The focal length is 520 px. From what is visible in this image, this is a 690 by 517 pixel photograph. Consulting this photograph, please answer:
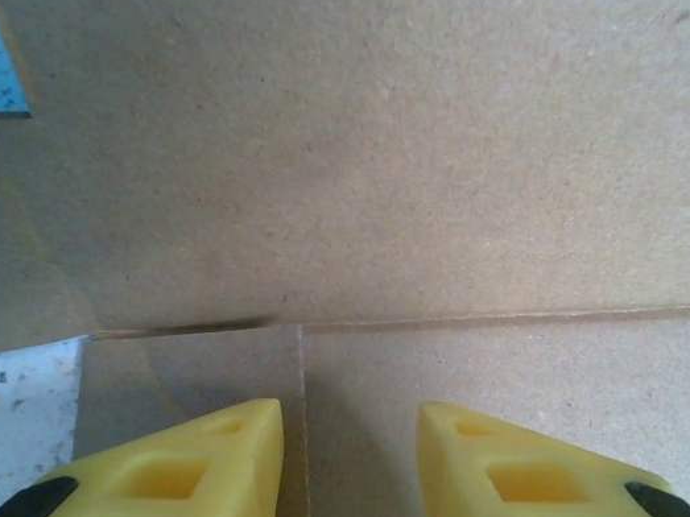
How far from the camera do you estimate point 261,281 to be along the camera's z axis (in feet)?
0.334

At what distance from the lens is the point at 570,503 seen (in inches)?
2.36

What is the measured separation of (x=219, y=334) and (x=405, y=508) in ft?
0.167

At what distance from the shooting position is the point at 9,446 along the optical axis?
0.099m

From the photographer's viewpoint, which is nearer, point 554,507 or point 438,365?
point 554,507

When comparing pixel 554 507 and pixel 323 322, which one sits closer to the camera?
pixel 554 507

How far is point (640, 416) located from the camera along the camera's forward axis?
113 mm

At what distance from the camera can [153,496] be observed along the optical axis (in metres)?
0.073

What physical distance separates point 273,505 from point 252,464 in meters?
0.024

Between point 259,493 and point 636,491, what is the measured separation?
0.165 ft

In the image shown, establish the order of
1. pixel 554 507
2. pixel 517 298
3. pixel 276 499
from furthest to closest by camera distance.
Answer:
pixel 517 298
pixel 276 499
pixel 554 507

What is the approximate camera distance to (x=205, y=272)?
0.099 m

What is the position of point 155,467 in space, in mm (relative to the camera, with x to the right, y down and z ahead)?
(-26, 29, 71)

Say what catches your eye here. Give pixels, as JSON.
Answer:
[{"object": "cardboard panel", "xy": [447, 121]}]

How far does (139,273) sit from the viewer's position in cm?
9.7

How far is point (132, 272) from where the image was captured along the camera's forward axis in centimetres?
9.7

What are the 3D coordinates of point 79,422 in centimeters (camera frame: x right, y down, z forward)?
(-5.2, 3.2, 10.2)
